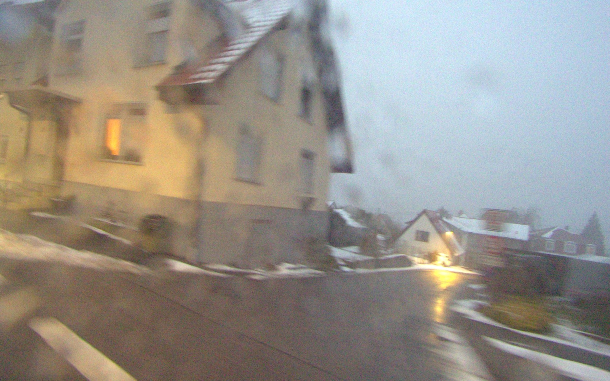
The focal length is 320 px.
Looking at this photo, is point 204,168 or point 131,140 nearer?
point 204,168

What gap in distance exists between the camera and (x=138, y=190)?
9.08 m

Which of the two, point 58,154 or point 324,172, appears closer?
point 58,154

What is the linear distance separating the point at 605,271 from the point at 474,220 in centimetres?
971

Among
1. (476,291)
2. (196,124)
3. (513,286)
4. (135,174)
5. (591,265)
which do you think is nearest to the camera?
(196,124)

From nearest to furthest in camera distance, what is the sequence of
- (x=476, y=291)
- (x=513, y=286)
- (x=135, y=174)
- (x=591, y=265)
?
(x=135, y=174), (x=476, y=291), (x=513, y=286), (x=591, y=265)

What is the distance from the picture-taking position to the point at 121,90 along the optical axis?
975 cm

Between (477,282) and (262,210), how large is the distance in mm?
7273

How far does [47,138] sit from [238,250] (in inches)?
311

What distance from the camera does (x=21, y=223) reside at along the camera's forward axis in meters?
7.61

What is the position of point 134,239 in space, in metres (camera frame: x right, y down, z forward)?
(-4.18, 1.16, 7.93)

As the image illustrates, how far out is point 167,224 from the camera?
7.96 m

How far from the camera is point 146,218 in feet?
26.1

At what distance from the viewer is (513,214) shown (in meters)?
9.82

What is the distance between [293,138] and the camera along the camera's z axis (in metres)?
12.6

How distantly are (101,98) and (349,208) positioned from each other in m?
19.5

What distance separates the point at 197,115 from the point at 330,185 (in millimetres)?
8836

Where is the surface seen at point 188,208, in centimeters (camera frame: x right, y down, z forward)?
(-294, 45, 820)

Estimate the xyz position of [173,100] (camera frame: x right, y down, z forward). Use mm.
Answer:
(-3310, -2179, 8260)

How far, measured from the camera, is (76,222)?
8.66 metres

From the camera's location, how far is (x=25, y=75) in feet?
40.3

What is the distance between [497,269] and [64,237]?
11.6 m

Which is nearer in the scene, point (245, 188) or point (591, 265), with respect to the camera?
point (245, 188)
